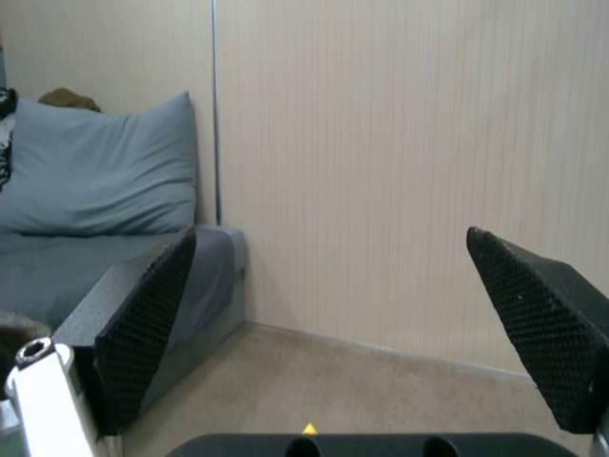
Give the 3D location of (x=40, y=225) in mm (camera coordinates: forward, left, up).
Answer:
(988, 853, 15)

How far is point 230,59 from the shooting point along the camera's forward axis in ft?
3.583

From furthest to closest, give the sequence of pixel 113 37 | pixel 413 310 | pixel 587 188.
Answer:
pixel 113 37 > pixel 413 310 > pixel 587 188

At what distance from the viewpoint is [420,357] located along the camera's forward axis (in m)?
1.004

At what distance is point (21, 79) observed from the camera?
1.522m

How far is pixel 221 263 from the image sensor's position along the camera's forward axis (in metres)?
1.008

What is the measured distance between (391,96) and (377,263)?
0.391 metres

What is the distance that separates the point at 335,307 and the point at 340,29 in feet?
2.227

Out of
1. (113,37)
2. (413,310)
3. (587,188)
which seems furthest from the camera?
(113,37)

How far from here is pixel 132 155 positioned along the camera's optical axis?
1084 mm

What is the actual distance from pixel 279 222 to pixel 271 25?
498 millimetres

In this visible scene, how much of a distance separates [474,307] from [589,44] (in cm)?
56.2

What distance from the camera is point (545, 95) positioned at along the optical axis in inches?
30.57

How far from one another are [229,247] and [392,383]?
1.994 ft

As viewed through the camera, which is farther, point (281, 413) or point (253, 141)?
point (253, 141)

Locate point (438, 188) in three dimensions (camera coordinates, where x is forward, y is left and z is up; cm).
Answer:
(90.9, -38.9, 9.2)

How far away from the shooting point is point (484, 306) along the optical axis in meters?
0.913

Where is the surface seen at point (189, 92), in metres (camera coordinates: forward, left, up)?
(1.174, 0.444, 0.395)

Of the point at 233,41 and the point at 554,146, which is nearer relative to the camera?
the point at 554,146

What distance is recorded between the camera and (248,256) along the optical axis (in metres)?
1.190

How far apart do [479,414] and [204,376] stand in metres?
0.760

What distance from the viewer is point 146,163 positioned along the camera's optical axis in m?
1.076

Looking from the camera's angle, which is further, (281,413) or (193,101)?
(193,101)
